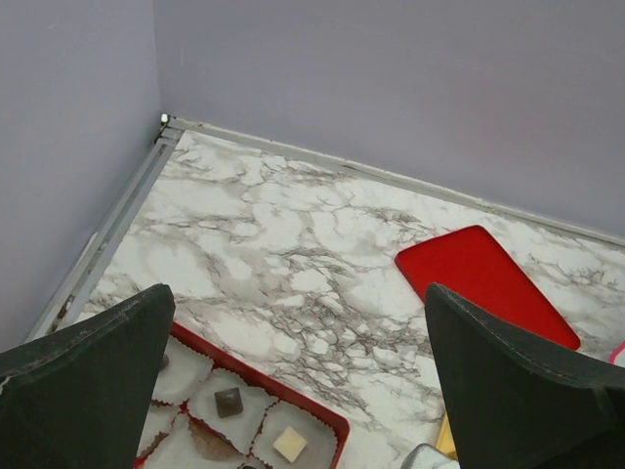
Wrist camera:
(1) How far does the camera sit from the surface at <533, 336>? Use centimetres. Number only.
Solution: 9.6
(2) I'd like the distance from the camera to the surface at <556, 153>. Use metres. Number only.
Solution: 0.723
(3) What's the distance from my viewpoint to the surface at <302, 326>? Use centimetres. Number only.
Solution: 55.4
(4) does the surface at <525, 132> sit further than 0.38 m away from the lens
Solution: Yes
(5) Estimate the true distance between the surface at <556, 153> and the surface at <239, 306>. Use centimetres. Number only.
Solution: 59.2
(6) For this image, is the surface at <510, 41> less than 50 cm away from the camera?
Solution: No
